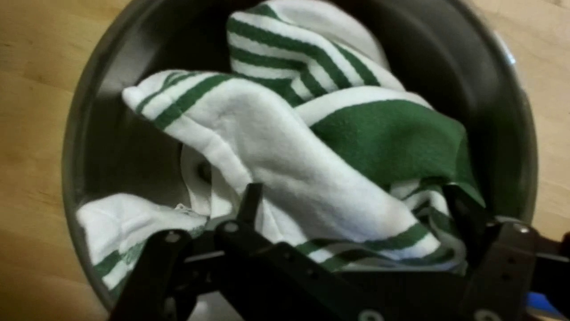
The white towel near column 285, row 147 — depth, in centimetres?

Around 14.6 cm

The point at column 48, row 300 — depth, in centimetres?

Around 25.6 cm

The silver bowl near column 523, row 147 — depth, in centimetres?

Around 15.9 cm

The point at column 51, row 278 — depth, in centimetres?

Around 25.5 cm

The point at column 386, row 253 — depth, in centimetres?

Around 14.3 cm

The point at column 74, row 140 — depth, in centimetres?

Around 14.5 cm

